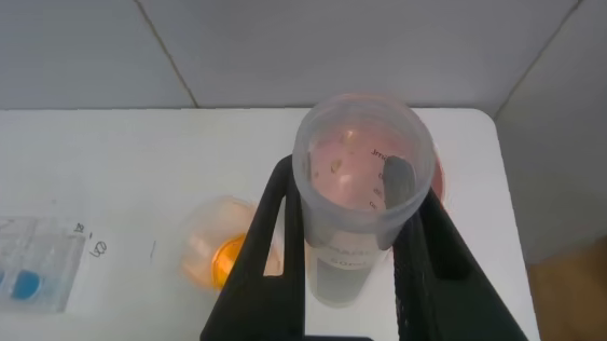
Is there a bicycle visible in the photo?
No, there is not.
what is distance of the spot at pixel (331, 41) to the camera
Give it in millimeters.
363
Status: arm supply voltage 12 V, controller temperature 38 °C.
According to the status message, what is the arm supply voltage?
12 V
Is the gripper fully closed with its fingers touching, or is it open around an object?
Open around an object
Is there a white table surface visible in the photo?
Yes, a white table surface is visible.
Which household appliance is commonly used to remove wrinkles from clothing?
An iron
